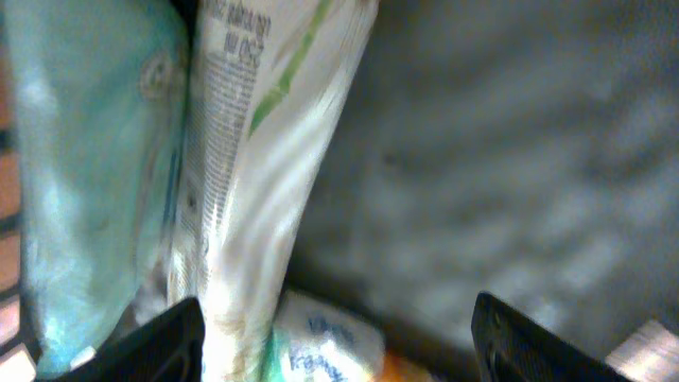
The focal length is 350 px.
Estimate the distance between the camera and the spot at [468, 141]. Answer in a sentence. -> In this image, the depth of the spot at [468, 141] is roughly 14.0cm.
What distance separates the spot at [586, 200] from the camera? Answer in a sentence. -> The image puts the spot at [586, 200] at a depth of 13.8cm.
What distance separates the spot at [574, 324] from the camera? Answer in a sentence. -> The camera sees the spot at [574, 324] at a depth of 15.8cm.
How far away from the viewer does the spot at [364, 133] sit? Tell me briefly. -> The camera is separated from the spot at [364, 133] by 14.6cm.
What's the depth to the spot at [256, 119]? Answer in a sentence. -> In this image, the depth of the spot at [256, 119] is roughly 11.0cm.
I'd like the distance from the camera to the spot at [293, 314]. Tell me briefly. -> The depth of the spot at [293, 314] is 17.2cm.
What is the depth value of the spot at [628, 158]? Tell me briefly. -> The spot at [628, 158] is at a depth of 12.9cm.
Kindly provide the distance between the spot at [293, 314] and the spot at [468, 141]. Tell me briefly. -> The spot at [293, 314] and the spot at [468, 141] are 11.6cm apart.
